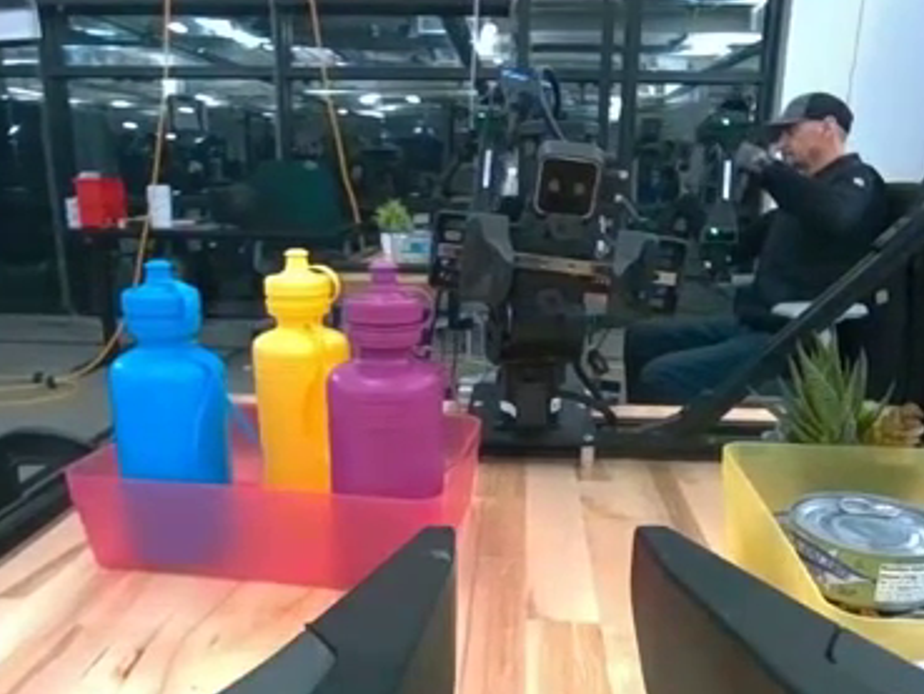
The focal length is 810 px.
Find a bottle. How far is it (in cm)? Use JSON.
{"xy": [169, 387], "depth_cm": 51.1}
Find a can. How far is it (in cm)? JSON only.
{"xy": [870, 542], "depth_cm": 43.0}
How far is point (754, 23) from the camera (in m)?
3.82
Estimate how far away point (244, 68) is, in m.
4.34
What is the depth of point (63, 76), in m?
4.48
